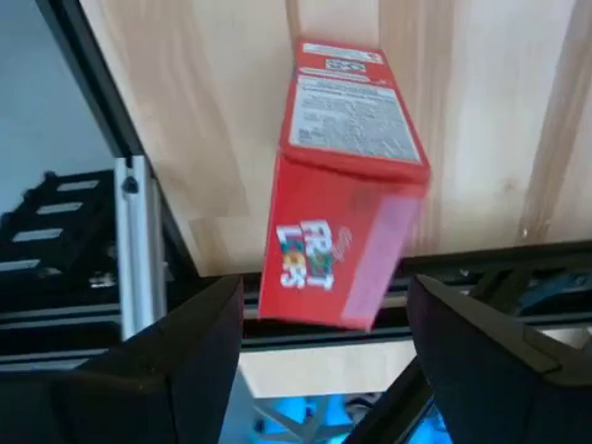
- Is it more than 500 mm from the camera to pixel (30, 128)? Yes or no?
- Yes
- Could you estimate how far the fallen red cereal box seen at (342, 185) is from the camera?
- 113 mm
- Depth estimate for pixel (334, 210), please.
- 119 mm
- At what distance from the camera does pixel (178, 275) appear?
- 309 mm
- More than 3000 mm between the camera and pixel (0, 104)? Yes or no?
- No
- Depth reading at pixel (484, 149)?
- 248 mm
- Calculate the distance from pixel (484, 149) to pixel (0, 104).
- 1219 mm
